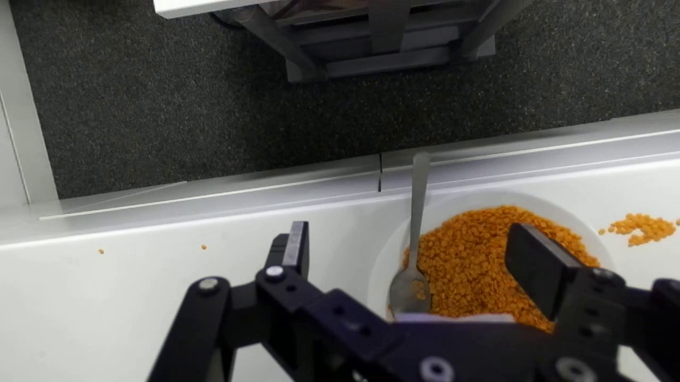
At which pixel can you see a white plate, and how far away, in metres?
[378,271], 0.316 metres

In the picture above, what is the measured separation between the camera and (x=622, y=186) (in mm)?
286

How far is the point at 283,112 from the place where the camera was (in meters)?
1.179

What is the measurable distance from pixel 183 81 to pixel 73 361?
3.277 feet

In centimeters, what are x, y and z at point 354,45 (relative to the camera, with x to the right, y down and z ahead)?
(3.7, -39.9, 104.4)

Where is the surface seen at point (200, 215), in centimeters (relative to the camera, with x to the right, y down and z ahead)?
(-12.5, 2.1, 34.4)

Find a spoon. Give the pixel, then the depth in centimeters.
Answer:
(415,239), 30.0 centimeters

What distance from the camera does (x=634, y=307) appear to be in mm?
113

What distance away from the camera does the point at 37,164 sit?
1.258m

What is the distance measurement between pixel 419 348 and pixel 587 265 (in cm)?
26.6

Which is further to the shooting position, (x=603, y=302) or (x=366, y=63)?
(x=366, y=63)

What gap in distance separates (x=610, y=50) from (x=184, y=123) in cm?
126.3

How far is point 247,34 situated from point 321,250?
1.025 m

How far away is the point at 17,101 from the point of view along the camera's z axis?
1.215m

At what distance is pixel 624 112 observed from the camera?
3.563 feet

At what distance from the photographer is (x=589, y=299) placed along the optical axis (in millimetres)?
99

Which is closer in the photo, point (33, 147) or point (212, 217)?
point (212, 217)

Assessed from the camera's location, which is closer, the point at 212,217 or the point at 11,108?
the point at 212,217

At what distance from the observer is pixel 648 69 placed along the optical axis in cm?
106.3
